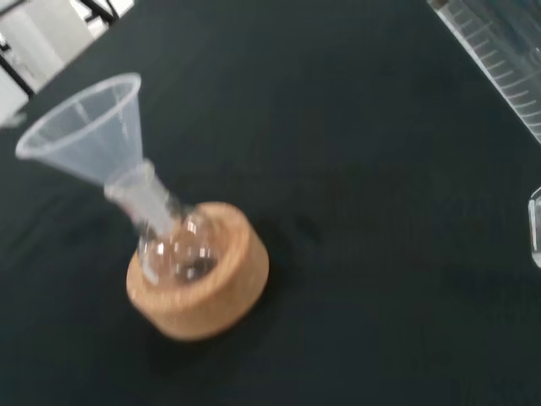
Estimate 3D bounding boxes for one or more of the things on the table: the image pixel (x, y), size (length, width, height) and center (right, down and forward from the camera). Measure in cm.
cork ring stand: [203, 309]; [7.6, 6.1, 3.3]; [-3.9, 4.3, 29.9] cm

